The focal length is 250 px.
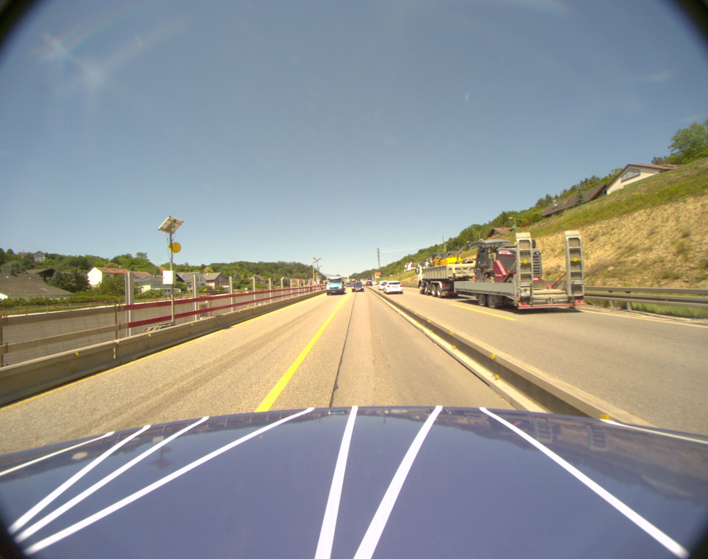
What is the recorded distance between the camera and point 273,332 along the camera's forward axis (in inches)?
343

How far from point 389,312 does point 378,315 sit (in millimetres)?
1252

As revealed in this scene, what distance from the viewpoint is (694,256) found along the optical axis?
11892 mm

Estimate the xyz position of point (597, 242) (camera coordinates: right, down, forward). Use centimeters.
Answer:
(824, -134, 847)

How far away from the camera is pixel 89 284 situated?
68971mm

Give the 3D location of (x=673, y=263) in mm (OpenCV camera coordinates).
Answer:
(15834, -912, 12355)

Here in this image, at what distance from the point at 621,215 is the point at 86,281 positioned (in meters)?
108

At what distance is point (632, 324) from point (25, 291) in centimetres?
8352

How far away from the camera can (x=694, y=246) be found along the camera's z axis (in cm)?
1249

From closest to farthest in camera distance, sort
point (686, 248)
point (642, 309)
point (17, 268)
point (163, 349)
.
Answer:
1. point (163, 349)
2. point (642, 309)
3. point (686, 248)
4. point (17, 268)

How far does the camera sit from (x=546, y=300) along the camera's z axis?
8481 mm

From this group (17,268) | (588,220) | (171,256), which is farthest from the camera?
(17,268)

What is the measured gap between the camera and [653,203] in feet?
61.1

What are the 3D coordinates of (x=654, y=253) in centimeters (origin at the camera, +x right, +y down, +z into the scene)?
(1673, -158, 1392)

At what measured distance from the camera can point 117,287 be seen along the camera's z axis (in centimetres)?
6542

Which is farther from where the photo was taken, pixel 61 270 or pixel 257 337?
pixel 61 270

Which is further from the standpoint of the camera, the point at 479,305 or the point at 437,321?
the point at 479,305

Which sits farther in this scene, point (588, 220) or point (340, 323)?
point (588, 220)

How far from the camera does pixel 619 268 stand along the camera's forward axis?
47.9 feet

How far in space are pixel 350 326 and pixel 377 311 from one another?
171 inches

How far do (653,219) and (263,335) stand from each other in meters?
25.2

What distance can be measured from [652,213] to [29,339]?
179 ft

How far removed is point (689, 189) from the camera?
17.0 meters
